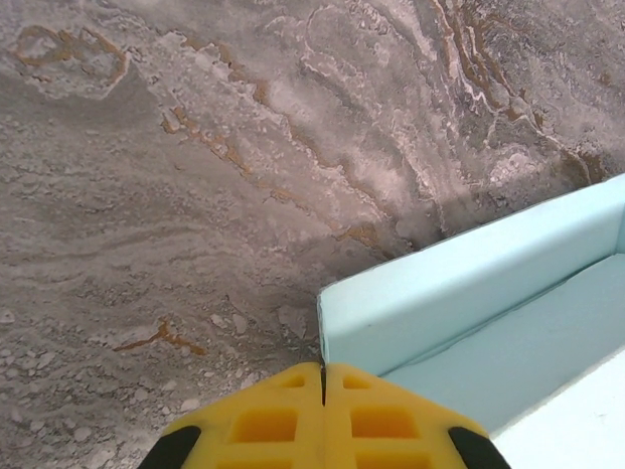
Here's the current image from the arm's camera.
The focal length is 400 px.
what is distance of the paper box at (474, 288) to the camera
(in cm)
About 13.1 cm
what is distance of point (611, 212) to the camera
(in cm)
About 15.8 cm
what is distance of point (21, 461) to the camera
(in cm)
About 8.8 cm
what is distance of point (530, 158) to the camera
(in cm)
About 15.3 cm
